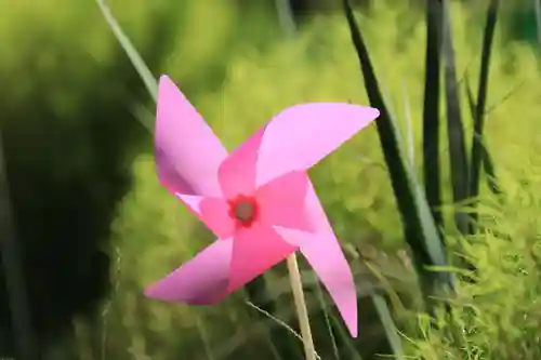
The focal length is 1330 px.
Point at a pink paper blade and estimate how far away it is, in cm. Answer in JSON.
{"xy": [301, 137], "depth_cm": 92.8}
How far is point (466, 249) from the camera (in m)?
0.964
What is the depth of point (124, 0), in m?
1.089
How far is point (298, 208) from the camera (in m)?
0.914
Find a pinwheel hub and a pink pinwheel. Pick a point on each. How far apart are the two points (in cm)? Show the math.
Pinwheel hub: pixel (243, 210), depth ~ 90.9 cm
Pink pinwheel: pixel (253, 197), depth ~ 90.9 cm
Difference across the image ~ 1.1 cm
Depth difference = 90.9 - 90.9 = 0.0 cm
Distance = sqrt(difference across the image**2 + depth difference**2) = sqrt(1.1**2 + 0.0**2) = 1.1 cm
